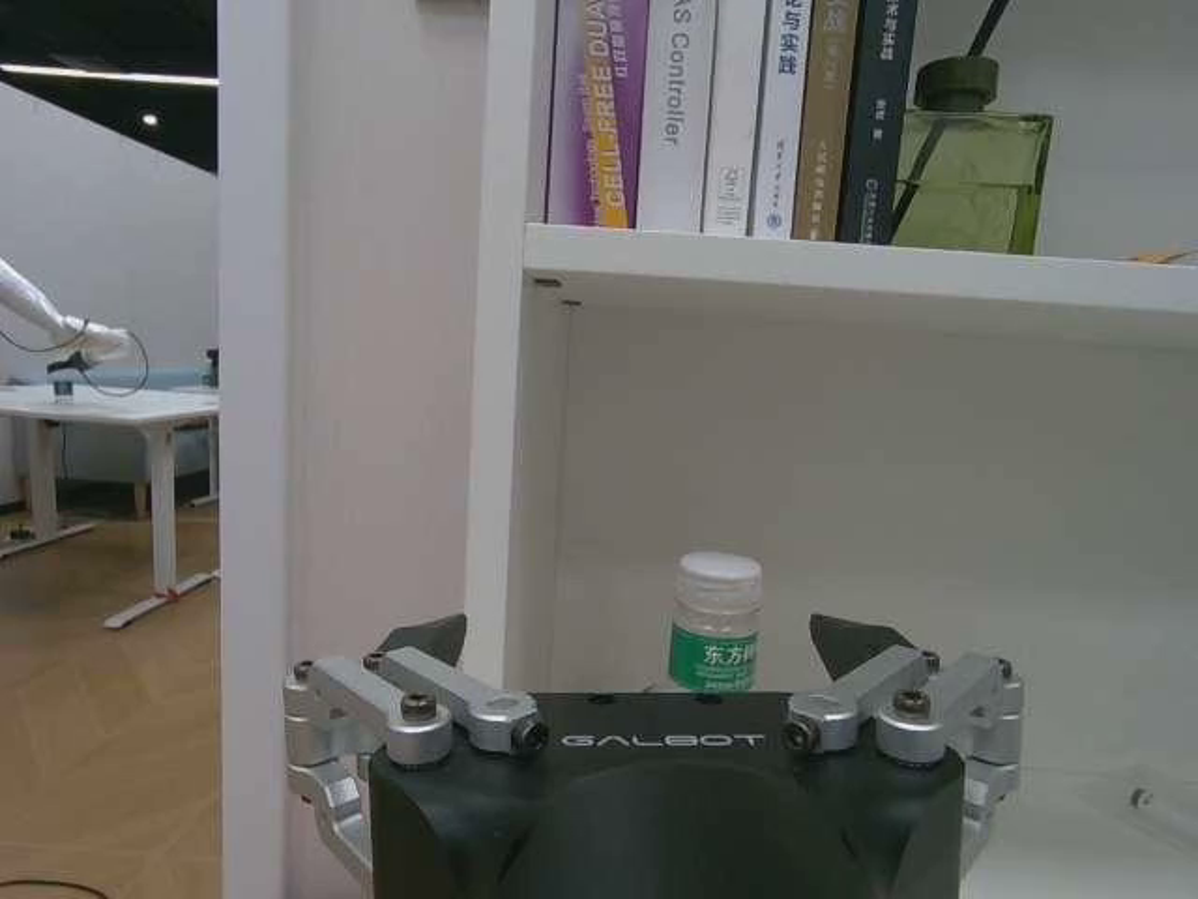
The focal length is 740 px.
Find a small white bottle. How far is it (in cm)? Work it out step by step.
Pixel: (719, 624)
Edge pixels: (672, 619), (757, 626)
Span in the image = sqrt((757 - 672)^2 + (626 - 619)^2) = 85 px
Actual span ≈ 3.9 cm
Distance = focal length * actual span / span in the image = 740 * 3.9 / 85 = 34.0 cm
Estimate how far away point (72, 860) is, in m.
1.414
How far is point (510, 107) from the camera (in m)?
0.284
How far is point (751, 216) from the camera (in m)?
0.338
